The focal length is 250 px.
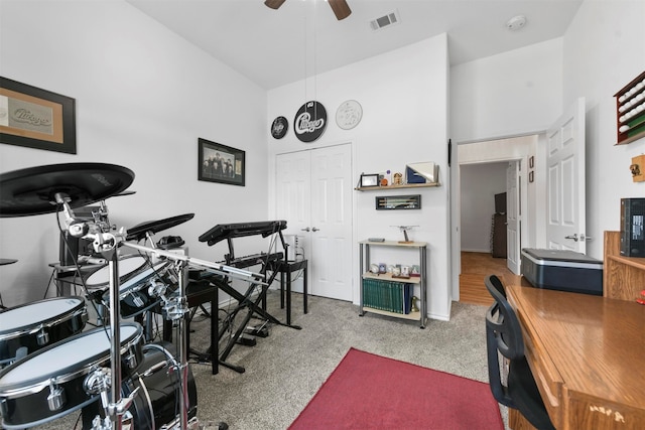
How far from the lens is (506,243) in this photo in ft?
20.2

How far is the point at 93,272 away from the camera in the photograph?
1.65 m

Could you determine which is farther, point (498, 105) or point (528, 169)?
point (528, 169)

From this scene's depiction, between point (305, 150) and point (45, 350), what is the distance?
316 cm

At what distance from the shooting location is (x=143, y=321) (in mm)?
2092

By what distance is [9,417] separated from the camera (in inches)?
30.2

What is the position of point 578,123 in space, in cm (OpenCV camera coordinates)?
(207, -74, 204)

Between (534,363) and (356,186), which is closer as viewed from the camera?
(534,363)

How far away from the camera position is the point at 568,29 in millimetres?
2602

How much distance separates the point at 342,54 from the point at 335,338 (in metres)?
3.24

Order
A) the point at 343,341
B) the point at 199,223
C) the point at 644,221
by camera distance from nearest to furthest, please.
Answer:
the point at 644,221
the point at 343,341
the point at 199,223

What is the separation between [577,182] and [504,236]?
4.88 meters

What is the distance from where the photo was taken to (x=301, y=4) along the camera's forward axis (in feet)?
7.83

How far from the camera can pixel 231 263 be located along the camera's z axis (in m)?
2.09

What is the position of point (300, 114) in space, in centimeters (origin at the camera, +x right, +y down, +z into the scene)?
(-31, -146, 368)

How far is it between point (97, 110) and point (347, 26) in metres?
2.48

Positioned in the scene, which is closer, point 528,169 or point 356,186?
point 356,186

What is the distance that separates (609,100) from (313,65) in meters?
2.93

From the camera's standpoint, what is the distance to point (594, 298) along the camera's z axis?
124 centimetres

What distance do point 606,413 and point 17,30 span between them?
3.44 m

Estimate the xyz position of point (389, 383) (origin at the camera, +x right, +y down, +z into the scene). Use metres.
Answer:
(0.46, 1.16, 1.75)

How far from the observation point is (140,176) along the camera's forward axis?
242 centimetres

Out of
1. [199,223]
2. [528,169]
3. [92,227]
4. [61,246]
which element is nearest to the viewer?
[92,227]
